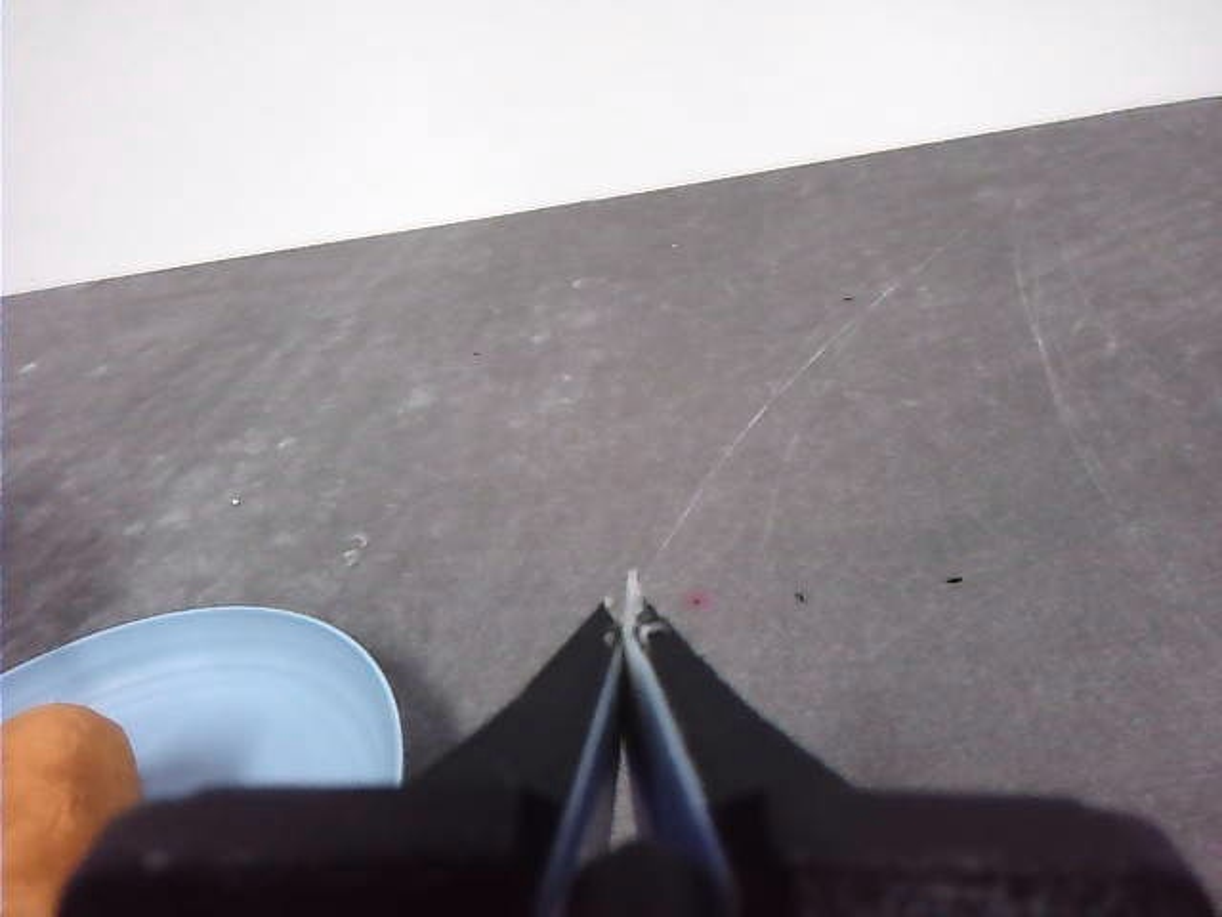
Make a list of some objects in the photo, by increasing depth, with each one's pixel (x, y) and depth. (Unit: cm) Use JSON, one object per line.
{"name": "orange plush toy", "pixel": [67, 770], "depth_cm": 22.0}
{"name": "light blue plate", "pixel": [205, 698], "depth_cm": 30.6}

